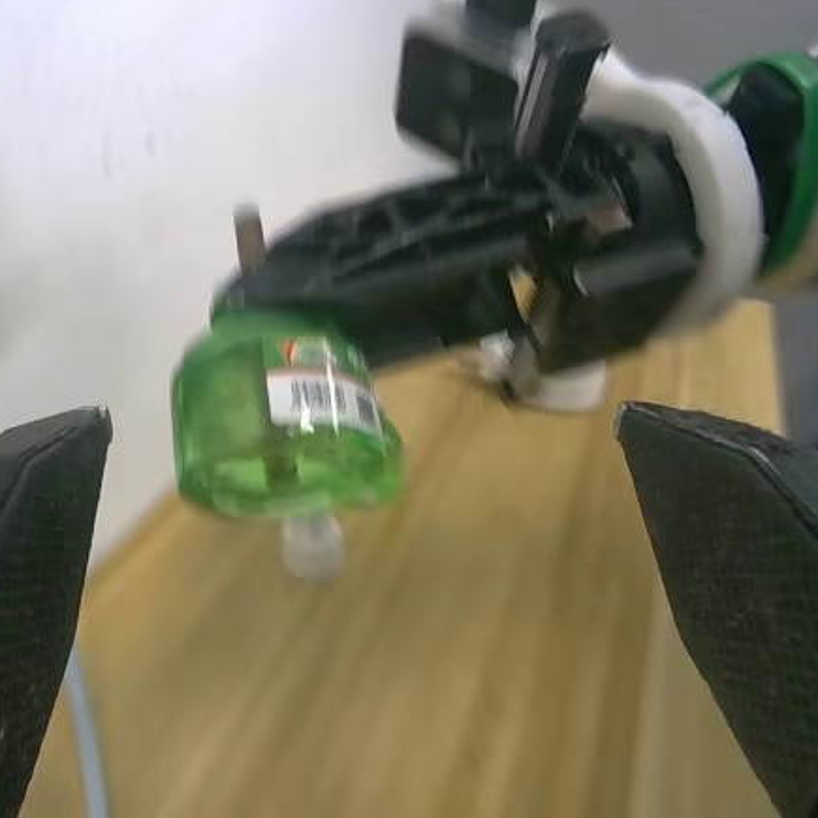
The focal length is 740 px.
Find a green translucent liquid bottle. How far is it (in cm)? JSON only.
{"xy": [286, 437], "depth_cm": 12.4}
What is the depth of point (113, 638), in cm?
29.3
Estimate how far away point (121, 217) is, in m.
0.303
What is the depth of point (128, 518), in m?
0.350
